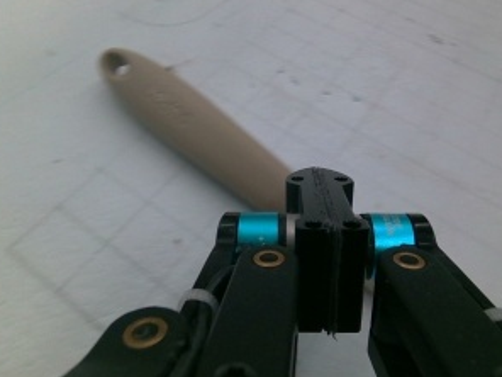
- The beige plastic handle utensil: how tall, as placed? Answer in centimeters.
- 2cm
